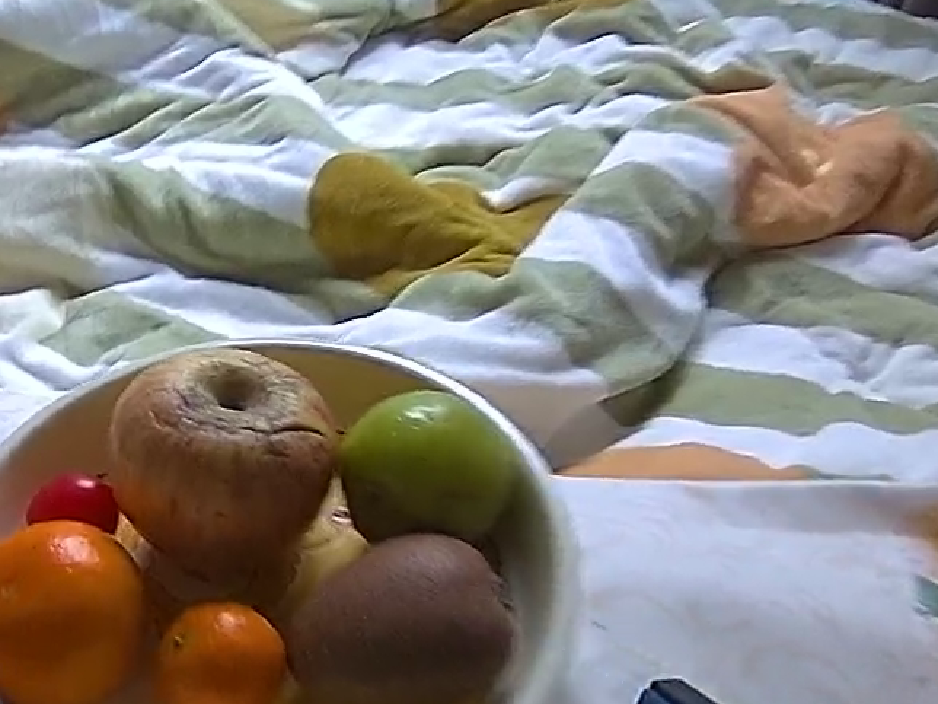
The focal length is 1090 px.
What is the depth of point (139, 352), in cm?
71.8
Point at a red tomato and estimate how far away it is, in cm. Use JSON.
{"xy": [75, 497], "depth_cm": 33.6}
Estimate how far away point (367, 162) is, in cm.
75.6
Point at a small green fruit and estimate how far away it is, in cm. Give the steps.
Location: (423, 465)
Edges: (338, 463), (517, 466)
Apparent span = sqrt((517 - 338)**2 + (466 - 463)**2) = 179 px
Real span ~ 5.4 cm
Distance from the camera = focal length * real span / apparent span = 1090 * 5.4 / 179 = 32.9 cm
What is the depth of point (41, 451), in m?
0.361
